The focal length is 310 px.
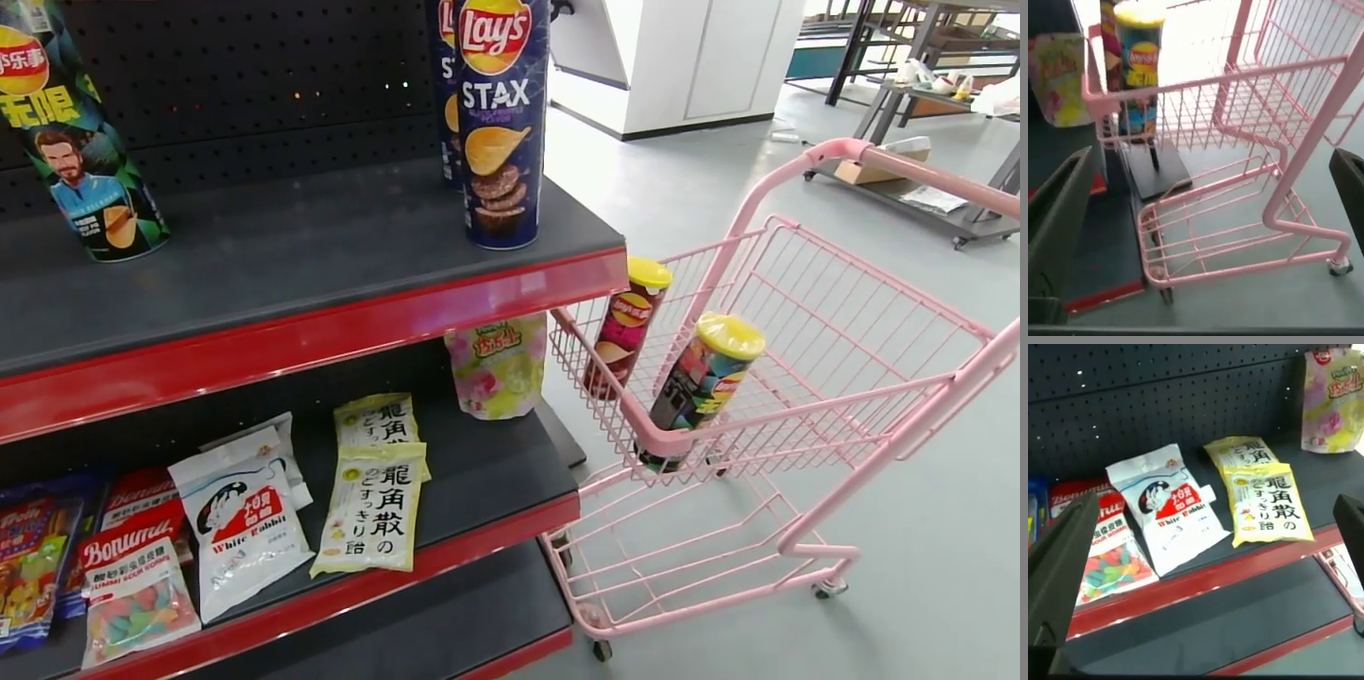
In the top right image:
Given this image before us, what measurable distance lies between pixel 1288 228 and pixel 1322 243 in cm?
41.5

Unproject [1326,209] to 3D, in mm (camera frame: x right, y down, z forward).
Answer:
(490, 157, 1164)

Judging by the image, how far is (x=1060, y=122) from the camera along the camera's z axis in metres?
0.72

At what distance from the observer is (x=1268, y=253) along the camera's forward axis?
1.04m

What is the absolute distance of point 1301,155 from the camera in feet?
1.74

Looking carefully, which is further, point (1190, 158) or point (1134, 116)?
point (1190, 158)

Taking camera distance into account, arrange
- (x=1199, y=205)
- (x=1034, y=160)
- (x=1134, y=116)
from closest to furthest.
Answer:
(x=1134, y=116)
(x=1034, y=160)
(x=1199, y=205)

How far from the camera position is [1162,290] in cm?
90.3

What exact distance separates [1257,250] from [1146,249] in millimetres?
370

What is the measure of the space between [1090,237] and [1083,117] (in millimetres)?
431

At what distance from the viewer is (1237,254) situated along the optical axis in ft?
3.41

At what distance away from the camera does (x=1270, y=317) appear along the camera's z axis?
0.91 meters

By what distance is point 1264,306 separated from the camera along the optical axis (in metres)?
0.93

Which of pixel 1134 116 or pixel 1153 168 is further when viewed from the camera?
pixel 1153 168

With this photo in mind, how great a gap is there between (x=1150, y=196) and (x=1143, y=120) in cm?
77.2

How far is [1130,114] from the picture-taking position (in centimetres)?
46.2

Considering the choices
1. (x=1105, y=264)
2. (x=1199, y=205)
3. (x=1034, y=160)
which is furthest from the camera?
(x=1199, y=205)

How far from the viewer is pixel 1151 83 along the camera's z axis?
17.53 inches

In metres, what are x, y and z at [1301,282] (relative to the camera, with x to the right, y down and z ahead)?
(0.330, 0.361, 0.975)

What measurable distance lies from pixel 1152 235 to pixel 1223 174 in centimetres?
43.8

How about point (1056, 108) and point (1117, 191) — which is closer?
point (1056, 108)

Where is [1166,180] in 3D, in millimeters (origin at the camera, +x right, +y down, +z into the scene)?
(-123, 54, 1277)

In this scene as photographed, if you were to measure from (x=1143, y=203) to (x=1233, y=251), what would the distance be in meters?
0.40
